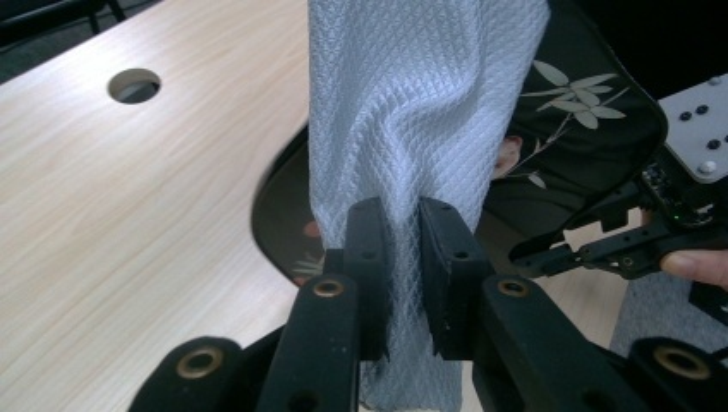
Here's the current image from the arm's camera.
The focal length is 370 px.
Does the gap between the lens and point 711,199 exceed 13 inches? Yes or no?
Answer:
no
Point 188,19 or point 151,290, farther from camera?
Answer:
point 188,19
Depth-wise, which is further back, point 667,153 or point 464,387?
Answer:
point 464,387
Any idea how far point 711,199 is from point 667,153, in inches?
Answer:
1.4
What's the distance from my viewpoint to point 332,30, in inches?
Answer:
3.5
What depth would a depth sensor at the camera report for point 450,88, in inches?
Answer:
4.0
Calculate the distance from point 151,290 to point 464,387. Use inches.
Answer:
10.2
